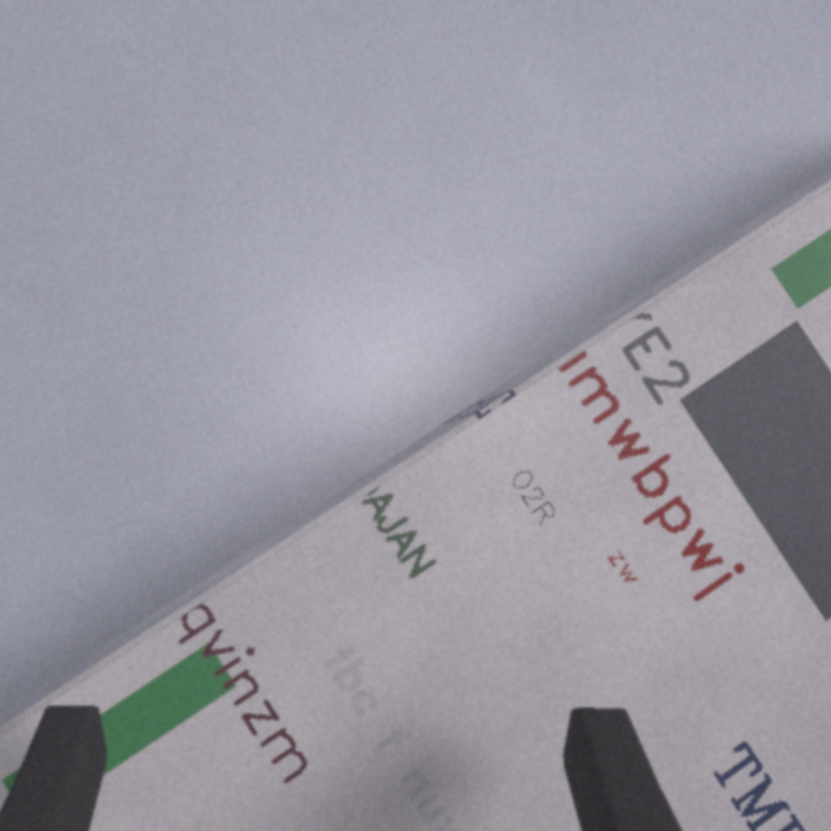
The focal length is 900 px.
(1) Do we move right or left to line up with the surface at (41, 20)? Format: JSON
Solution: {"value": "left"}
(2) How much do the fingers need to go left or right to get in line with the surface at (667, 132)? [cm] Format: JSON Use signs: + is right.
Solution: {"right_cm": 6.1}
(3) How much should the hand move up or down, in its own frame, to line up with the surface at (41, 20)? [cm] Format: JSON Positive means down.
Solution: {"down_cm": -7.5}
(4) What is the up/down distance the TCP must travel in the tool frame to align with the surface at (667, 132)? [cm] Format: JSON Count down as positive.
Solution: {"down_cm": -5.7}
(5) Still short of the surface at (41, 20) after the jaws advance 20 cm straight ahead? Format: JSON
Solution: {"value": false}
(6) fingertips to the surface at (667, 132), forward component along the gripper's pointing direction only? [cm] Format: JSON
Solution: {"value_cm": 9.0}
